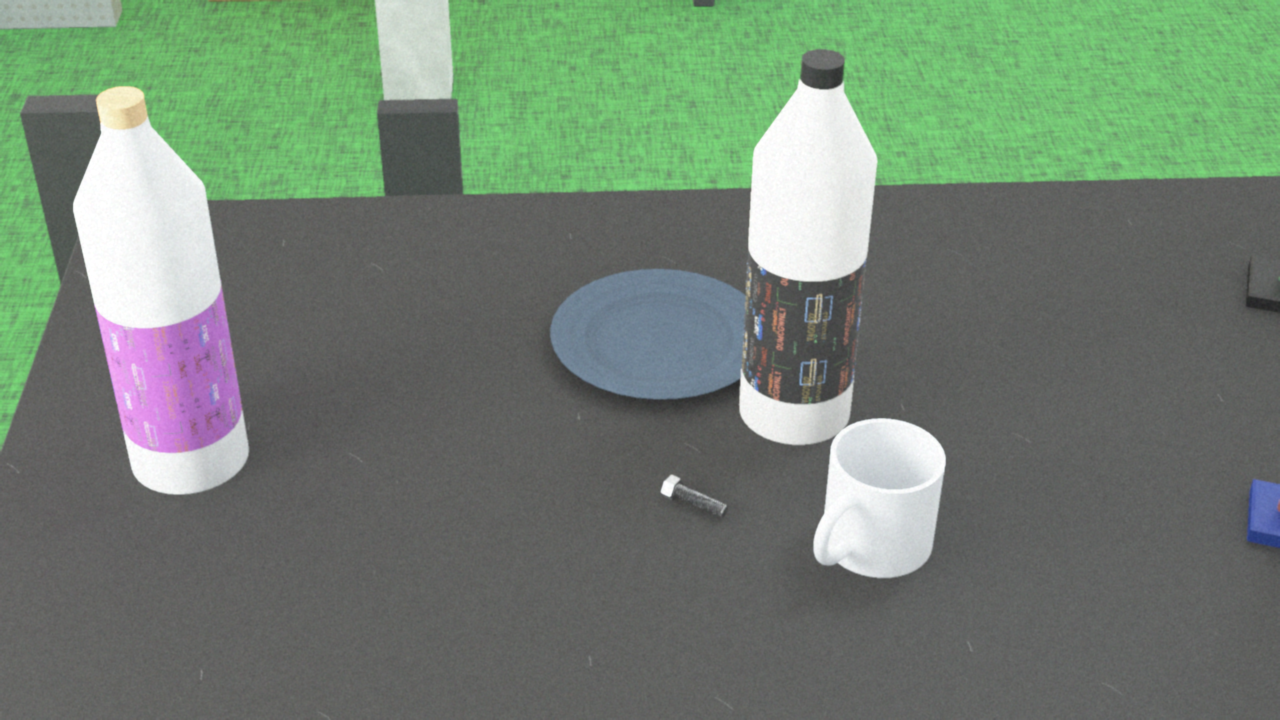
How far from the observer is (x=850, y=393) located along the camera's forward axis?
1352 millimetres

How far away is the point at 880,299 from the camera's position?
1.504m

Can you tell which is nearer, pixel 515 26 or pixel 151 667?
pixel 151 667

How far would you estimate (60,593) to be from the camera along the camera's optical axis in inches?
47.77

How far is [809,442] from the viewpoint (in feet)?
4.423

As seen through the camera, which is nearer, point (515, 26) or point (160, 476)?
point (160, 476)

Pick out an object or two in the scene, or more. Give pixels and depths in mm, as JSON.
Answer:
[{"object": "mug", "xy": [875, 515], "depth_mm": 1198}]

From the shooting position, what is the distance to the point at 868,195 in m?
1.234

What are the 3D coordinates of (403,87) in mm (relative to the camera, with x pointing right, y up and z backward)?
(-458, 527, -3348)

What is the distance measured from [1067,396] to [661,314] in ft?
1.126

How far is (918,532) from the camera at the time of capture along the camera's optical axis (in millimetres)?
1215

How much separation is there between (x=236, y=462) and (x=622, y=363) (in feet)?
1.051

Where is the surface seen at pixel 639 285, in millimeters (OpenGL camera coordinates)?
(0, 64, -1497)

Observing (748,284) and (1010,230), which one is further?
(1010,230)

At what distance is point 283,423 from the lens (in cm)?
136.3

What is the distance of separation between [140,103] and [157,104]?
2.358 metres

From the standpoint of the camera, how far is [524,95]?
343.2 centimetres

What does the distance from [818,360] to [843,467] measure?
0.090 metres
